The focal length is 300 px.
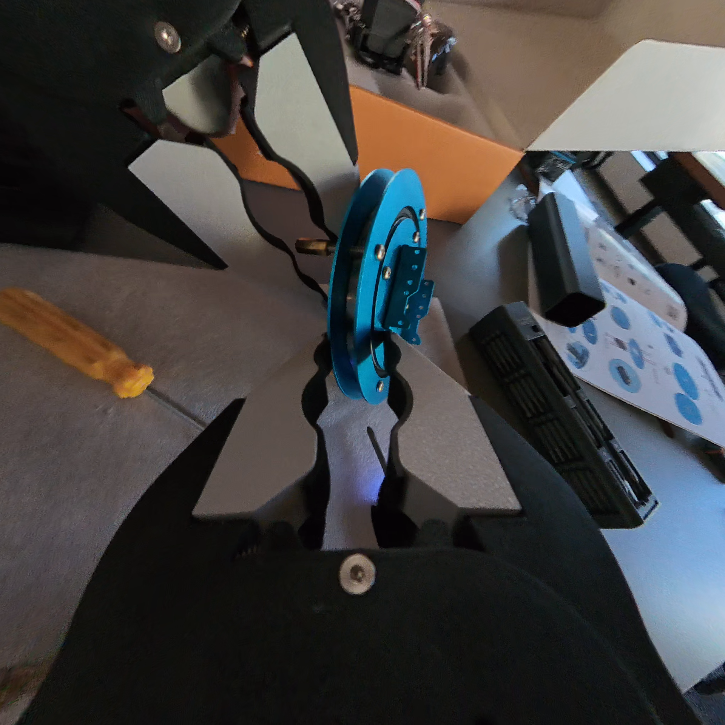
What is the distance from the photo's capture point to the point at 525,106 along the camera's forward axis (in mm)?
300

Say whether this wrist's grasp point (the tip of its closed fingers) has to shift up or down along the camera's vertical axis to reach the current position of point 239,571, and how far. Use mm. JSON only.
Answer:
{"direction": "down", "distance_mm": 48}

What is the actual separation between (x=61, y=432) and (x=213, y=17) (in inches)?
6.33

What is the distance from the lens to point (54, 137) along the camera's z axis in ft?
0.277

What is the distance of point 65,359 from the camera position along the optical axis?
0.439 ft

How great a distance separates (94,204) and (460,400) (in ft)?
0.798

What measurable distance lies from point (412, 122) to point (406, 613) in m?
0.292

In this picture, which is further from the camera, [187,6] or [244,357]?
[244,357]

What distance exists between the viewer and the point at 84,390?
142mm

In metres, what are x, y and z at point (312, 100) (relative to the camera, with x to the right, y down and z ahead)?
(-0.017, -0.089, 0.104)

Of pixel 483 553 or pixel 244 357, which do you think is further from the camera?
pixel 244 357

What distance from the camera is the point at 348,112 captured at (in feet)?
0.361

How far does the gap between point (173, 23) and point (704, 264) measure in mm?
2024

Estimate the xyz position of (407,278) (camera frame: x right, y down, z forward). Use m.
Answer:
(0.021, -0.040, 0.144)

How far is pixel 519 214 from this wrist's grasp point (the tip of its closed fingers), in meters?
0.391

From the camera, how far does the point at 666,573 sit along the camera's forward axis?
0.230 metres

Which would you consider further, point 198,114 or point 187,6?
point 198,114

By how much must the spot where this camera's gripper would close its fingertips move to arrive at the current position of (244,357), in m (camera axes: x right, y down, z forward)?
(-0.068, 0.010, 0.025)

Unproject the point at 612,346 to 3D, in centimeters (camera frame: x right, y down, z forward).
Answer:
(28.1, -1.8, 34.2)

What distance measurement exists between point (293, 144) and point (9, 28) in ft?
0.224

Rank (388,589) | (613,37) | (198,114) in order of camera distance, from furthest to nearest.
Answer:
(613,37) > (198,114) > (388,589)

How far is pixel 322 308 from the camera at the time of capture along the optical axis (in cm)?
21.6

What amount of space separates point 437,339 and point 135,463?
0.679 feet

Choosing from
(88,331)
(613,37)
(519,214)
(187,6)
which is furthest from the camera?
(613,37)

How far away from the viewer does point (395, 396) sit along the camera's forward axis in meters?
0.107

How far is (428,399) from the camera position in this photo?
0.306 feet

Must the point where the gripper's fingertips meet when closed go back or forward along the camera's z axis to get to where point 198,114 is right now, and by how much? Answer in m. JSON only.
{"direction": "back", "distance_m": 0.046}
